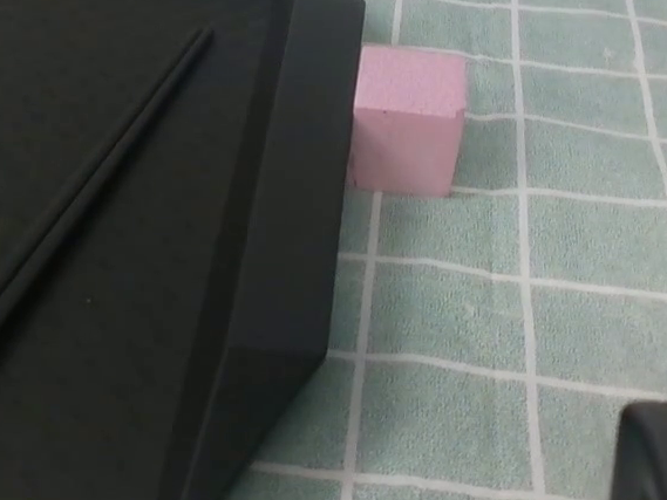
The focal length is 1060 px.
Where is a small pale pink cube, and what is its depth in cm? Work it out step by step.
Location: (409, 94)
Opposite edges: (399, 193), (417, 49)
Size in pixels = √((417 − 399)² + (193 − 49)²) = 145 px
Real size ≈ 4.7 cm
Distance from the camera = focal length × real size / size in pixels = 1060 × 4.7 / 145 = 34.4 cm
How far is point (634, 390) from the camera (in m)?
0.290
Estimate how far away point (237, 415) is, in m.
0.251
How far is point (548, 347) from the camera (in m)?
0.300
